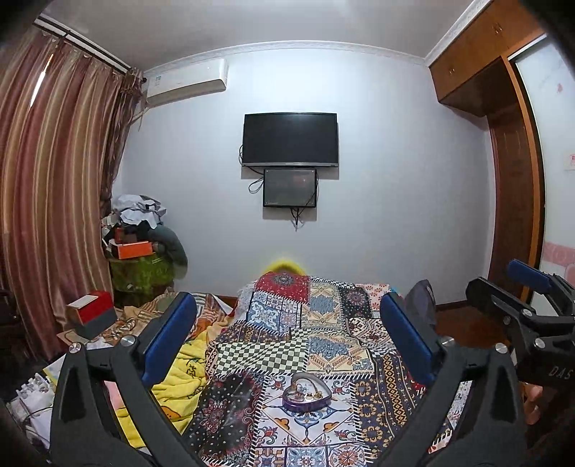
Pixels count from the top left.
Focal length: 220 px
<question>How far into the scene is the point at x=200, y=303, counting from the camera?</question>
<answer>About 1.14m.</answer>
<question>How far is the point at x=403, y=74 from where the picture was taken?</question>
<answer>About 1.50m.</answer>
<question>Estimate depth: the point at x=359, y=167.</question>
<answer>About 1.63m.</answer>
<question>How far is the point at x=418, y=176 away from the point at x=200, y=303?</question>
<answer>About 1.88m.</answer>
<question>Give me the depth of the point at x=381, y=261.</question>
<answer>About 1.71m.</answer>
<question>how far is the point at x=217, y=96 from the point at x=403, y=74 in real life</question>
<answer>About 1.75m.</answer>
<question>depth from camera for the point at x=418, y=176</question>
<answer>About 1.60m.</answer>
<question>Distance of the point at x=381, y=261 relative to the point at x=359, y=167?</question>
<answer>About 0.78m.</answer>
